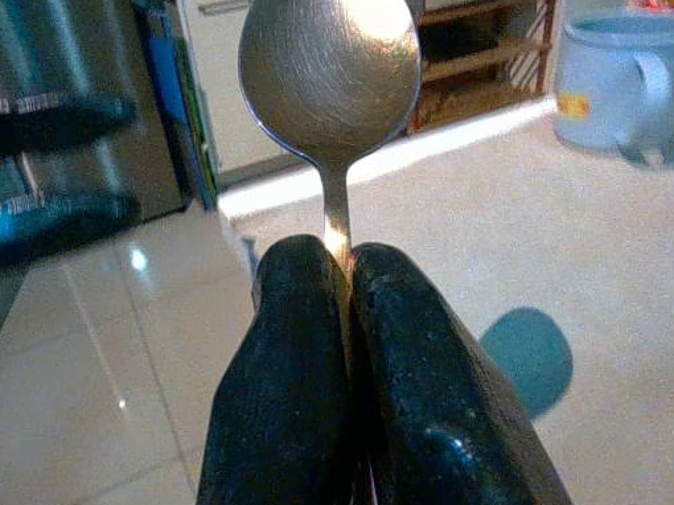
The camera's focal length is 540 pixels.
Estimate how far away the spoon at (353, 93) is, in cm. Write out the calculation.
Real size: about 3.9 cm
Endpoints: (274, 138), (419, 57)
Apparent size = sqrt((419 - 274)^2 + (138 - 57)^2) = 166 px
Depth = focal length * real size / apparent size = 540 * 3.9 / 166 = 12.7 cm
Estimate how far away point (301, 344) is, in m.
0.064
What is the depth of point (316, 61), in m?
0.120
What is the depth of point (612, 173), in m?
0.338
